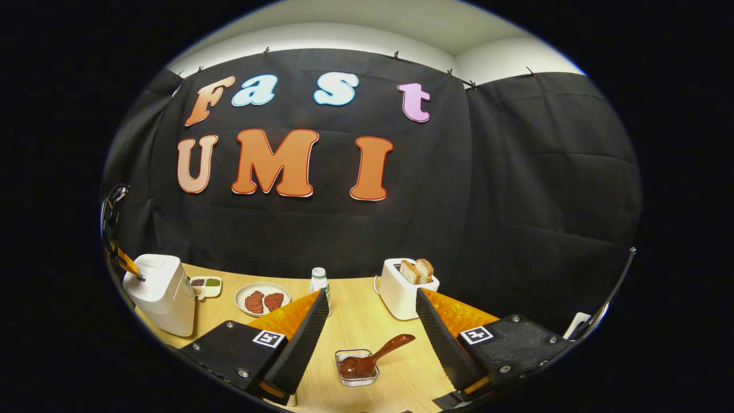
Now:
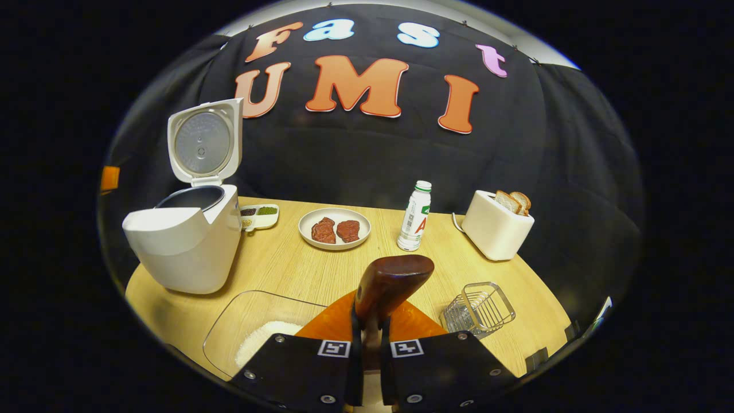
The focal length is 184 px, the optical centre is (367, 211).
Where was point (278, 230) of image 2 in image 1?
[222, 299]
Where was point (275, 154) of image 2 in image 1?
[215, 230]
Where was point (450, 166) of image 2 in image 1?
[367, 232]
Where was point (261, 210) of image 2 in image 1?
[208, 281]
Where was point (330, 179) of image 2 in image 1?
[261, 253]
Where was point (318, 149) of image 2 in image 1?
[247, 228]
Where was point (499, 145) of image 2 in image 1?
[418, 202]
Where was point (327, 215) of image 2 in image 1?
[258, 289]
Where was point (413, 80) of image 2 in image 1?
[324, 151]
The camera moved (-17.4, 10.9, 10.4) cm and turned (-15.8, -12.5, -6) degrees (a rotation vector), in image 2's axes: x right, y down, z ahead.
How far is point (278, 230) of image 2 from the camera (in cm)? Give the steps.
In image 1: (222, 299)
Lens distortion: too large to triangulate
Estimated depth ~ 49.9 cm
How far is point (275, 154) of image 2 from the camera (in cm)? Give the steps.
In image 1: (215, 230)
Lens distortion: too large to triangulate
Estimated depth ~ 68.4 cm
